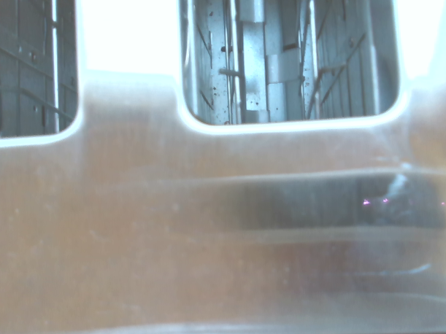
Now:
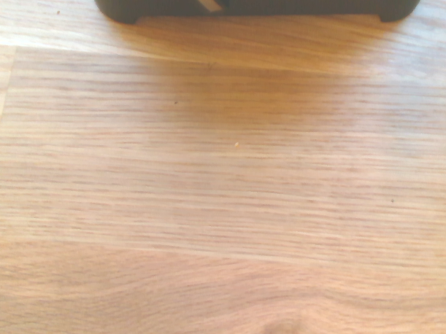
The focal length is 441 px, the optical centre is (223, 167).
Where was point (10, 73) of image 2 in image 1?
out of view
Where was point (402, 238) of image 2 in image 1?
out of view
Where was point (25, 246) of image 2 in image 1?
out of view
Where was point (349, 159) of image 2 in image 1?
out of view
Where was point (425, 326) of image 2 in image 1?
out of view
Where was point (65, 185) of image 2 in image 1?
out of view
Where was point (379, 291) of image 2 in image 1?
out of view
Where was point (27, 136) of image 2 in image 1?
out of view
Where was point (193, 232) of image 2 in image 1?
out of view
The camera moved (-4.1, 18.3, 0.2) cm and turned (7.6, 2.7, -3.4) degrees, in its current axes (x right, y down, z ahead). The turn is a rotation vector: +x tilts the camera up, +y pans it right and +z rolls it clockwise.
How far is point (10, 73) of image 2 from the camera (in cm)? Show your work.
In image 1: out of view, so can't triangulate
Estimated depth ≈ 23.4 cm
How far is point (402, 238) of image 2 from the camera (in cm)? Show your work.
In image 1: out of view, so can't triangulate
Estimated depth ≈ 21.3 cm
